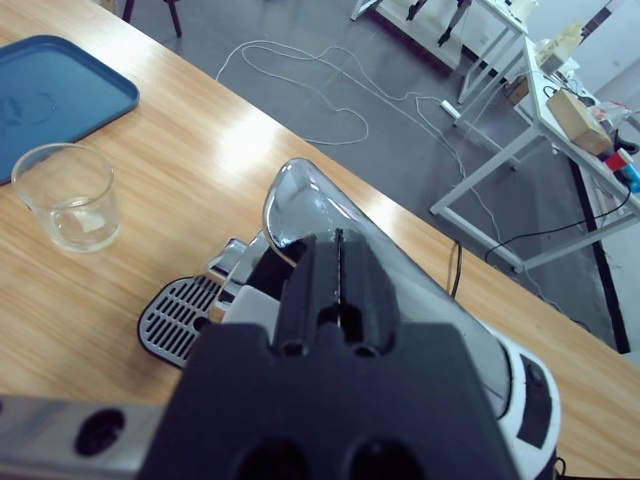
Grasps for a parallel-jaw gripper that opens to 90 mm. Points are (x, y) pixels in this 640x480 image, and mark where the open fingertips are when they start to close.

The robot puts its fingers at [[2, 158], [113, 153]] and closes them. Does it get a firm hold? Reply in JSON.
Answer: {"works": false, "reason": "slips"}

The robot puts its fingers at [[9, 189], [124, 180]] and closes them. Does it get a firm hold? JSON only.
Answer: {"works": true}

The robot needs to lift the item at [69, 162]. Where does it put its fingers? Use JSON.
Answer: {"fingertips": [[8, 197], [122, 176]]}

